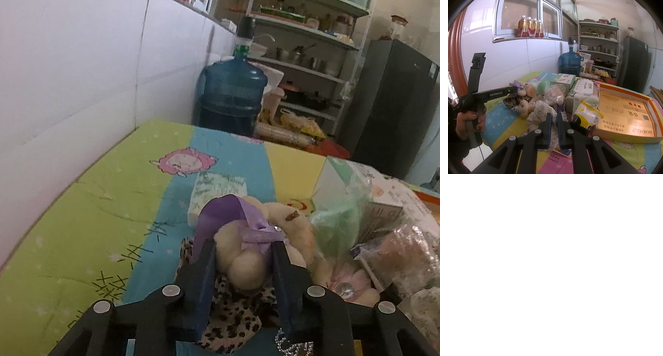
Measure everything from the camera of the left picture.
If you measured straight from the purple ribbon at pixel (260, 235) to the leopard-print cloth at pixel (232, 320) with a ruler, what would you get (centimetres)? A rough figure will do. 6 cm.
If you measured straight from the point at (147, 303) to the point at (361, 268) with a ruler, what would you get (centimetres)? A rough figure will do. 17 cm.
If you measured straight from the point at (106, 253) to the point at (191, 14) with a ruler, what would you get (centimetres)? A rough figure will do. 64 cm.
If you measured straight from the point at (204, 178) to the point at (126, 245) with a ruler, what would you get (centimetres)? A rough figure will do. 10 cm.
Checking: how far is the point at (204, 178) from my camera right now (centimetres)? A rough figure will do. 24 cm.
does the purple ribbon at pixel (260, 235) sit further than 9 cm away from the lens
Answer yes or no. Yes.
